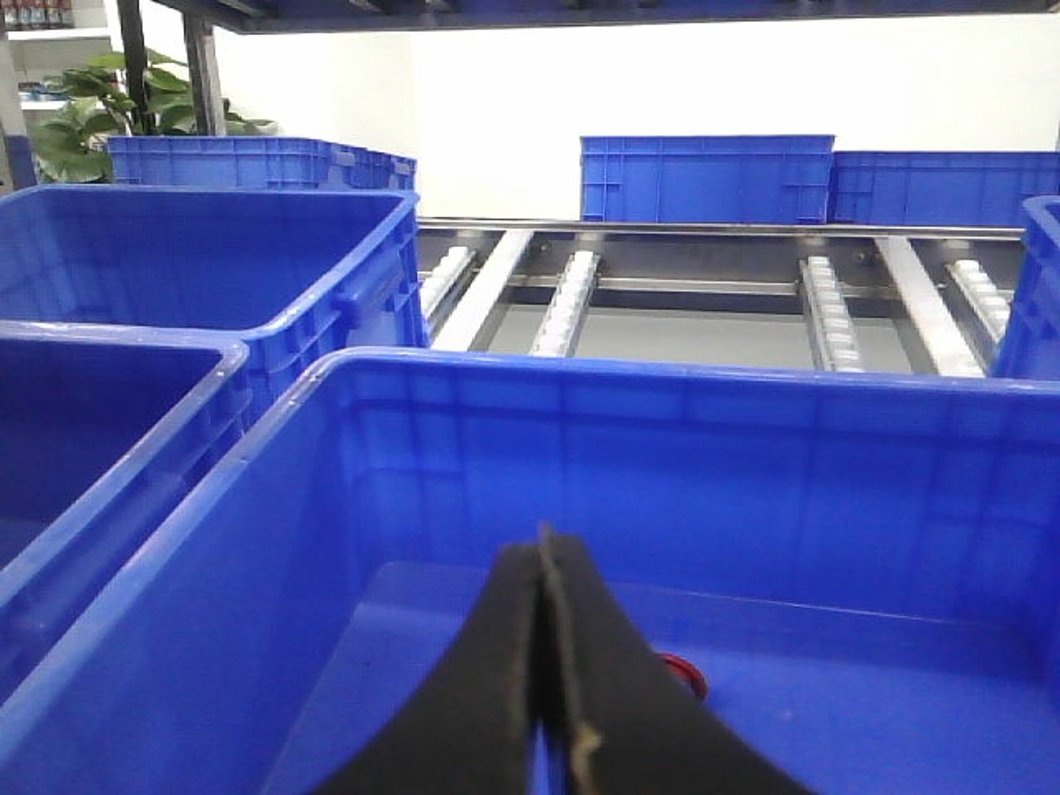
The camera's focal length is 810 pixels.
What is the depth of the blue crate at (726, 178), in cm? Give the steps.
Actual span ≈ 41.8 cm
Opposite edges: (583, 179), (828, 179)
Span in pixels = 828 - 583 = 245 px
Depth = focal length · actual span / span in pixels = 810 · 41.8 / 245 = 138.2 cm
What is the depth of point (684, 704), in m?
0.07
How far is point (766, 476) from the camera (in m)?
0.47
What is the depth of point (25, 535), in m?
0.60
